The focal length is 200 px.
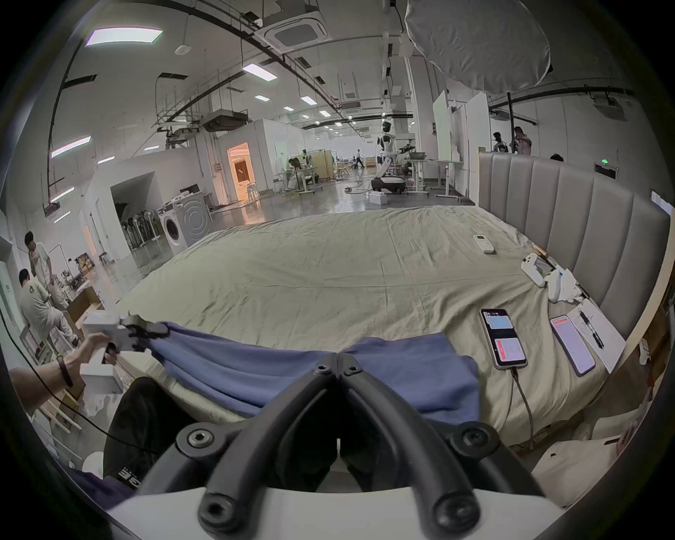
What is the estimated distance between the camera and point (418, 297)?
0.440m

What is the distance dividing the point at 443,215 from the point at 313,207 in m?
3.281

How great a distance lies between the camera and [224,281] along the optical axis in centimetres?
62.6

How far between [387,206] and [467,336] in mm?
3061

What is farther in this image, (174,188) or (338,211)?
(174,188)

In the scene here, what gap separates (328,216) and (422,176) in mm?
4411

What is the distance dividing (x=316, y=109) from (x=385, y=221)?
788.5 cm

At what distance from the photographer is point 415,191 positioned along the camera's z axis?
377.9 cm

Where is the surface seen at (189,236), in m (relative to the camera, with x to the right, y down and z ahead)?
(-2.081, -0.473, 2.278)

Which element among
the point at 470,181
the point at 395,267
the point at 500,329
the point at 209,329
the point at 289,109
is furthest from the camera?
the point at 289,109

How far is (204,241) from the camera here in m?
1.192

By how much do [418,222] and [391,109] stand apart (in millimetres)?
7717

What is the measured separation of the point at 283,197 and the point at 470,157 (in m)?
5.311

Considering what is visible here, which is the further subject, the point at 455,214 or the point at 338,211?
the point at 338,211

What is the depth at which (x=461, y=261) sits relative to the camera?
1.776 feet

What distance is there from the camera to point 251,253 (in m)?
0.819

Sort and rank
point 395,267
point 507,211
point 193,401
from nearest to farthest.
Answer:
point 193,401 < point 395,267 < point 507,211

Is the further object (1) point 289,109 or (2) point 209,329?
(1) point 289,109

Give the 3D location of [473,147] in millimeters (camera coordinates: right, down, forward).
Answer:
(2137, -1920, 2266)

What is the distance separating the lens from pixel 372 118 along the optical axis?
607.8 centimetres

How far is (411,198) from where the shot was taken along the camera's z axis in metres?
3.482

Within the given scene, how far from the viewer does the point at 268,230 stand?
1.076 meters

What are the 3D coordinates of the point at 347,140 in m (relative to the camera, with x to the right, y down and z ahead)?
(0.375, -4.911, 6.542)
